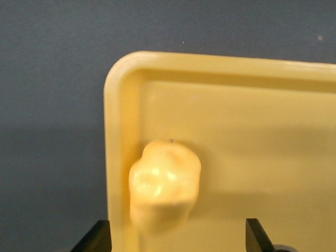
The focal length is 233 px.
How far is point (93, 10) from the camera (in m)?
0.209
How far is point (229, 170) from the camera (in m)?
0.240
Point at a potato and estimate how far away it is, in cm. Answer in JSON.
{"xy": [165, 184], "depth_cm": 20.0}
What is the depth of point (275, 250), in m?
0.114
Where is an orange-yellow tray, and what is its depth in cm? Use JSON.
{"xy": [269, 119], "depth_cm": 23.1}
